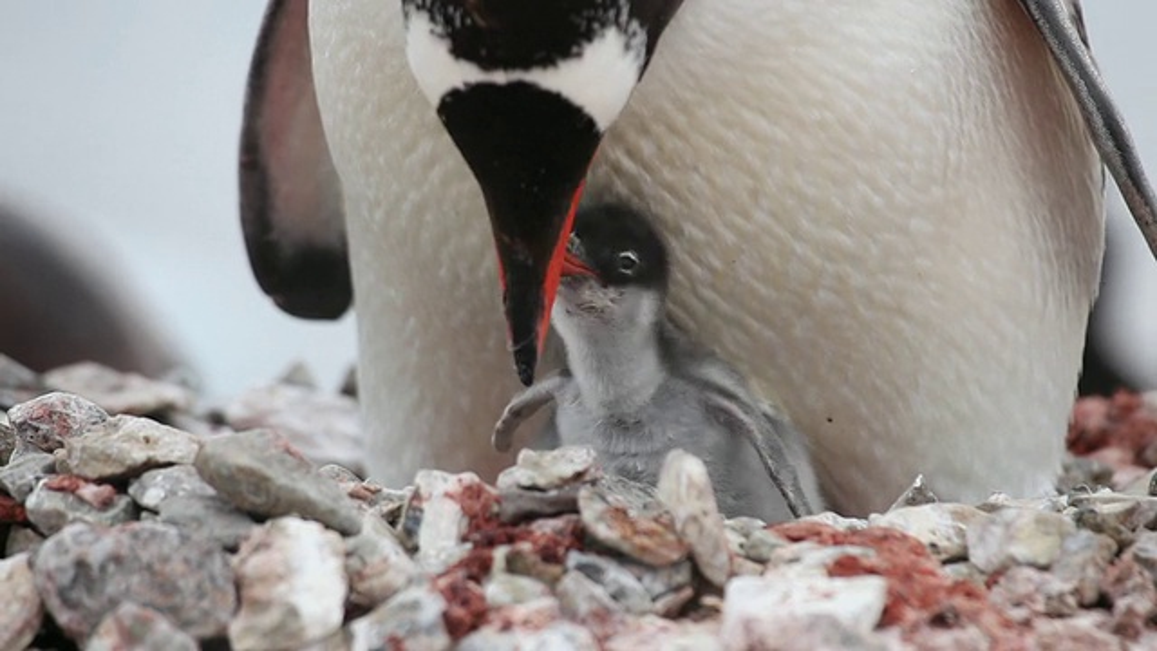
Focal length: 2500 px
Question: How long would the flat rock at (134, 577) be if I held it up to a ruler? Reply in plain English.
Answer: Looks like 0.044 m.

Question: Verify: width of the penguin chick > 0.2 m?
Answer: No.

Question: Next, the distance between the penguin chick at (655, 382) and the flat rock at (134, 577). Reply in plain English.
Answer: The distance is about 0.260 m.

Question: What depth would a depth sensor at the camera report for the flat rock at (134, 577)? Reply in plain English.
Answer: 0.541 m, roughly.

